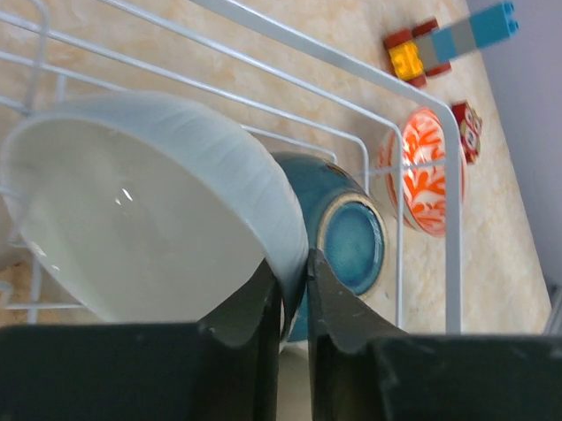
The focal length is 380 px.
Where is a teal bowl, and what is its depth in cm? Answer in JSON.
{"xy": [344, 224], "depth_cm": 20.7}
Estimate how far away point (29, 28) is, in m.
0.198
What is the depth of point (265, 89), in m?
0.297
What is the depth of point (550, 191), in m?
0.649
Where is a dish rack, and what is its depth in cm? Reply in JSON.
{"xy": [42, 67], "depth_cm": 20.1}
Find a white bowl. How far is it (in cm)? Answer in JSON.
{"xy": [154, 188], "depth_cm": 15.6}
